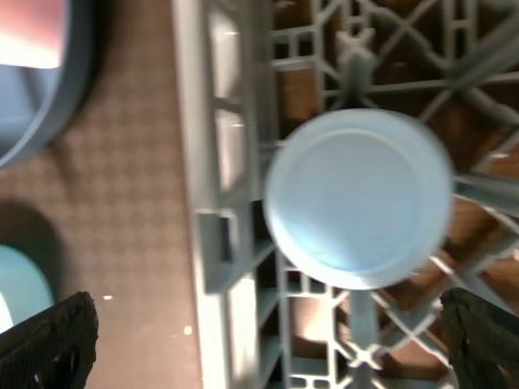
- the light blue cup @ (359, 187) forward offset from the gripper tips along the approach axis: 2.4 centimetres
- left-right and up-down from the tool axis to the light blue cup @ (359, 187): 2.9 centimetres right, 2.9 centimetres up
